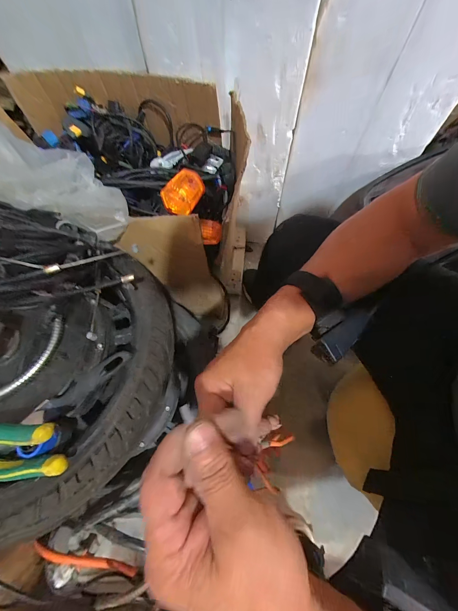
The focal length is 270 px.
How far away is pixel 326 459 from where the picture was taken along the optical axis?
2.313 ft

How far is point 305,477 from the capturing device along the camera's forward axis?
27.09 inches

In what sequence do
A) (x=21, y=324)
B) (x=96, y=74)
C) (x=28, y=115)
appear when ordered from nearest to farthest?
(x=21, y=324) → (x=96, y=74) → (x=28, y=115)

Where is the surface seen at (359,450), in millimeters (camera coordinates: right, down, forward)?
(236, 263, 488)

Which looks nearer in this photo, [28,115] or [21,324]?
[21,324]

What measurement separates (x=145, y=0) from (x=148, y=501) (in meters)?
0.644

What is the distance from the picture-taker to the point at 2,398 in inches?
11.49

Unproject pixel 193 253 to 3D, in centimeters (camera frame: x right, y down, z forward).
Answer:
(-5.9, -8.6, 45.2)

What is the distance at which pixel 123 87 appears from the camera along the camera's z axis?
523mm

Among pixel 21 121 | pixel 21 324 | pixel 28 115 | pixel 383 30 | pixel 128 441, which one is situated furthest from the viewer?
pixel 21 121

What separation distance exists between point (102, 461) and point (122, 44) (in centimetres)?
65.1

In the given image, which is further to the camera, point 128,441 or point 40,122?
point 40,122

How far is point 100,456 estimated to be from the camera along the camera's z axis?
0.906 feet

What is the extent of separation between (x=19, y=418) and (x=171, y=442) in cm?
22.5

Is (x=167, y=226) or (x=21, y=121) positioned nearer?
(x=167, y=226)

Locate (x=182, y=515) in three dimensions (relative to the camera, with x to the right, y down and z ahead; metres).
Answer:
(-0.025, 0.113, 0.146)

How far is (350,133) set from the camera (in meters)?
0.588

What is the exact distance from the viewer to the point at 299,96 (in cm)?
49.0

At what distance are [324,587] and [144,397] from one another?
22.1cm

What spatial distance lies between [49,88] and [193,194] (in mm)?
395

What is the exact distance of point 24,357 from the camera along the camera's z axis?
31.6 centimetres

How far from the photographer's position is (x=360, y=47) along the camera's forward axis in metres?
0.465

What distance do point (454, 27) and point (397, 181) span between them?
0.264 m
